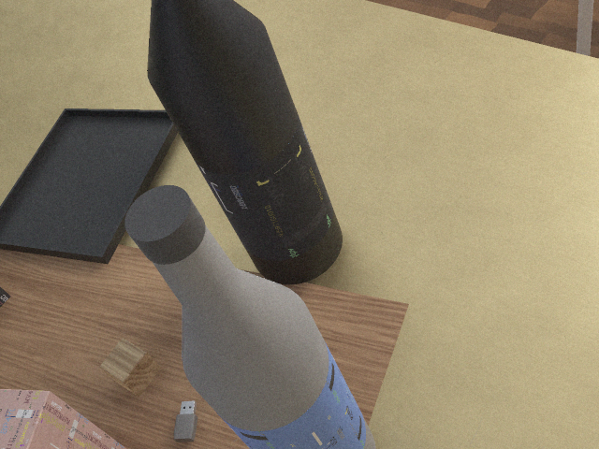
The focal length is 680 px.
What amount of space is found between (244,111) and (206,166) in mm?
66

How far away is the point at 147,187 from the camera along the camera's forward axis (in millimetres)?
741

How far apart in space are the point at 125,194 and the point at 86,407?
0.809 feet

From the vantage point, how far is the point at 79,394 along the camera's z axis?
0.60 metres

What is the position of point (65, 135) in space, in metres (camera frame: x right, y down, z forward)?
(-0.293, -0.112, 0.839)

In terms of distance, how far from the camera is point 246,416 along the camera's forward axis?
0.36 m

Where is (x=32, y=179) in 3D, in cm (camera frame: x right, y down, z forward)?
(-32.2, -5.5, 80.5)

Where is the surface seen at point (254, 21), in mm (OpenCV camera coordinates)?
(-30, -136, 451)

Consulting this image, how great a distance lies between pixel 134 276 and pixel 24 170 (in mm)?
241

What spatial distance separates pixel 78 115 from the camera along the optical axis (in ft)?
2.81

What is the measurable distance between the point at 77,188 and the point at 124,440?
0.32m

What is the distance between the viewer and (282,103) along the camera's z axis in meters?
0.48

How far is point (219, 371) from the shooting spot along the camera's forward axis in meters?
0.34

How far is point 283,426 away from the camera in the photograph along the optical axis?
0.37 metres

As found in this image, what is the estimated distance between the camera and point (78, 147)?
2.682 ft

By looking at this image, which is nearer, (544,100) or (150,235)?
(150,235)

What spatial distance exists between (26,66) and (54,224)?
34.8 centimetres

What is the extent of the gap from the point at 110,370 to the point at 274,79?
28.7 cm

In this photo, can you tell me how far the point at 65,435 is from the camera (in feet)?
1.39
